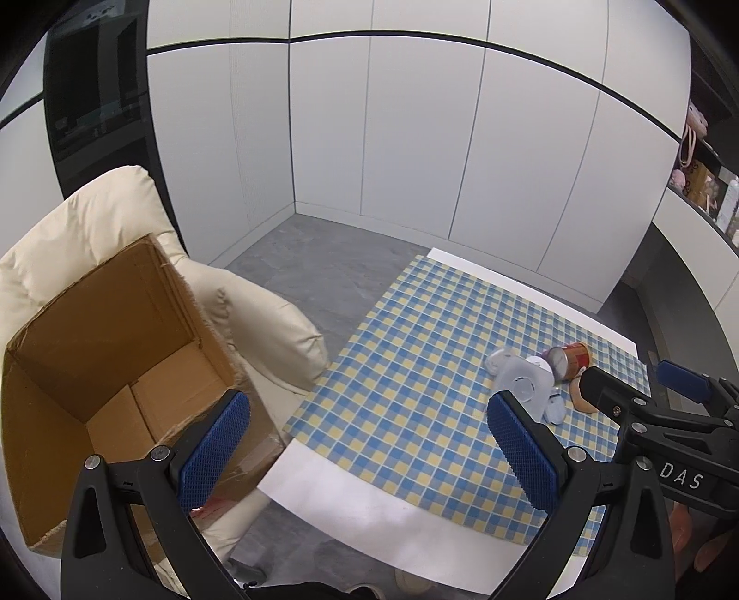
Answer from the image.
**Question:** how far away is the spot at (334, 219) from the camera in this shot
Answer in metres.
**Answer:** About 1.484 m.

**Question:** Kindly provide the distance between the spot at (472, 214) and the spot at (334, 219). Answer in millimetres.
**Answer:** About 735 mm.

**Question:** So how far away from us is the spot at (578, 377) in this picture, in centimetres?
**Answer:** About 34.6 cm.

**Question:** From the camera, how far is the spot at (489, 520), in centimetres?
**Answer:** About 23.2 cm.

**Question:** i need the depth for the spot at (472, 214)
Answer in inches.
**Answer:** About 45.2 in.

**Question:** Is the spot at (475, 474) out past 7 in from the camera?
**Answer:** Yes.

